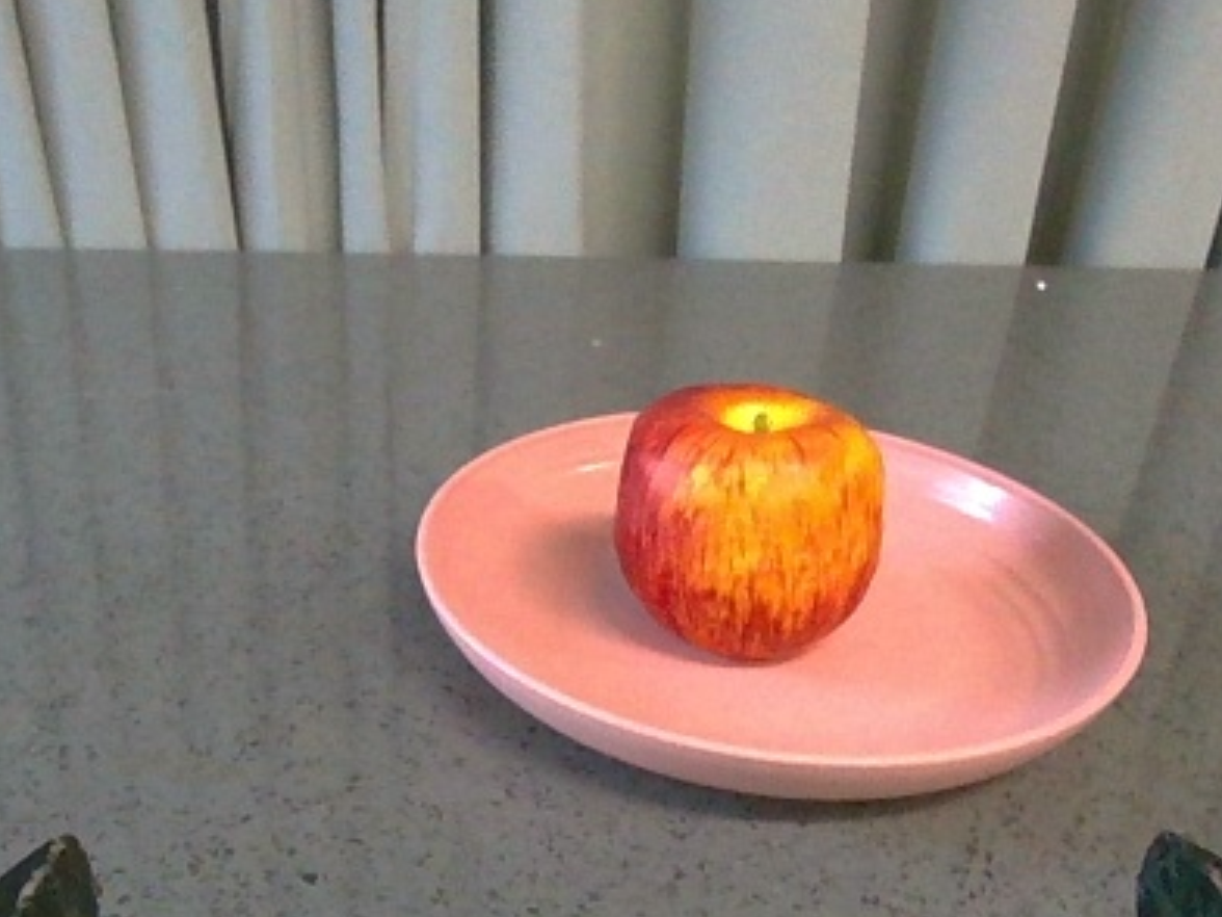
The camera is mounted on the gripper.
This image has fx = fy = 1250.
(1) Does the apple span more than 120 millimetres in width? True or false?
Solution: False.
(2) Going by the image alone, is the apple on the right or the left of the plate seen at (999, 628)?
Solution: Left.
